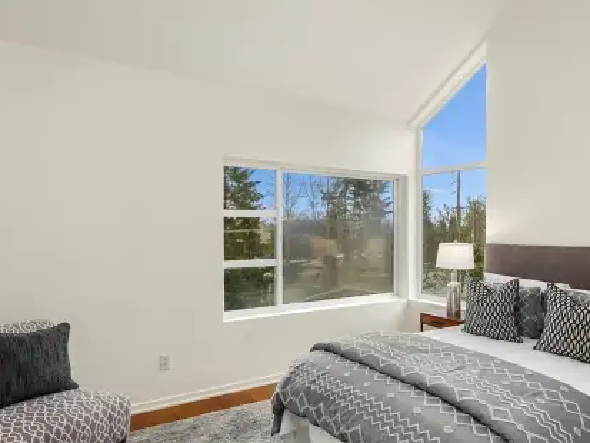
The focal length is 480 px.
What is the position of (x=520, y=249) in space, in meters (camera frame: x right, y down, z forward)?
(1.85, 0.23, 3.71)

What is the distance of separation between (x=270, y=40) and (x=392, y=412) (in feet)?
9.17

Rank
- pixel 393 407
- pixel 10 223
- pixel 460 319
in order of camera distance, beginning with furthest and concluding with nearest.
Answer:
1. pixel 460 319
2. pixel 10 223
3. pixel 393 407

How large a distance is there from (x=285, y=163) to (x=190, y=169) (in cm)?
86

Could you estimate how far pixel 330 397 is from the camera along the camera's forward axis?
2.41 metres

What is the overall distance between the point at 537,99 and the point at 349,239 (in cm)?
218

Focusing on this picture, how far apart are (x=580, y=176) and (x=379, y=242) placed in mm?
2185

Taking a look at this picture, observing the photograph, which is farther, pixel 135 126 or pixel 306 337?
pixel 306 337

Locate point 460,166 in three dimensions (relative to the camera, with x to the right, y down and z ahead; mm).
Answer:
(1644, -546, 4580)

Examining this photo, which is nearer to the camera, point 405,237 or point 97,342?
point 97,342

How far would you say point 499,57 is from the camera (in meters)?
4.03

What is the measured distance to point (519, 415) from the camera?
1.86 meters

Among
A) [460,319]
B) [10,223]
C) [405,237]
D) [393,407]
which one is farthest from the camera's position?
[405,237]

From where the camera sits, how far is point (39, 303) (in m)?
3.36

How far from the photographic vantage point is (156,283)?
3.74m

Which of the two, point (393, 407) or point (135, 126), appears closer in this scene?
point (393, 407)

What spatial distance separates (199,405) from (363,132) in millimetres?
2871

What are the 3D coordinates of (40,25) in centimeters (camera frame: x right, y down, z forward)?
(-155, -121, 322)

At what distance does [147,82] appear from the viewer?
12.1 feet

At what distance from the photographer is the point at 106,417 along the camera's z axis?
274cm

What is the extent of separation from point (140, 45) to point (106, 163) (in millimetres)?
855

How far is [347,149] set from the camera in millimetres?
4640

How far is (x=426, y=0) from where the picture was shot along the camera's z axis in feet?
11.9
